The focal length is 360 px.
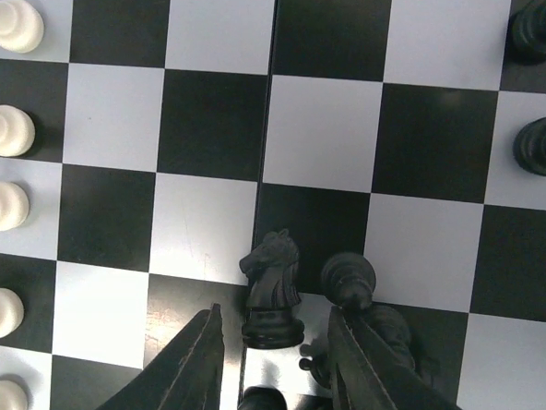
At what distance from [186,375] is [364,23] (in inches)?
3.89

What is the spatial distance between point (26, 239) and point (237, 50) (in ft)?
0.298

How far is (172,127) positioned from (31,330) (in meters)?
0.082

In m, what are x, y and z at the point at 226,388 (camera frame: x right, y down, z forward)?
(-0.015, 0.057, 0.112)

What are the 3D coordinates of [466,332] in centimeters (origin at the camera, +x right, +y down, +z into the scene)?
(5.6, 3.7, 10.5)

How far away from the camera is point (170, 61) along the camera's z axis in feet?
0.352

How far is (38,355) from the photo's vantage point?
0.385 ft

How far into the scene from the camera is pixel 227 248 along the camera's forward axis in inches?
4.31

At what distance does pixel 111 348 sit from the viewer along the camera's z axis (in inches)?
4.52

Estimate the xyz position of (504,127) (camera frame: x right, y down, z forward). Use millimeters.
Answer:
(64, -21, 100)

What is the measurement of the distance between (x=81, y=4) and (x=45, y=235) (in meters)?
0.074

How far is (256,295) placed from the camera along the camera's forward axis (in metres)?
0.099

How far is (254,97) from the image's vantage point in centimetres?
10.6

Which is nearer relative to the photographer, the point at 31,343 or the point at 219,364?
the point at 219,364

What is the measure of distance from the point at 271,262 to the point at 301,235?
12mm

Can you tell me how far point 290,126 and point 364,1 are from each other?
41mm

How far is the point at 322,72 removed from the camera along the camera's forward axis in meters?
0.104

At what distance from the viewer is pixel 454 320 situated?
0.105 metres

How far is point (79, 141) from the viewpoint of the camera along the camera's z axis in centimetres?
11.1
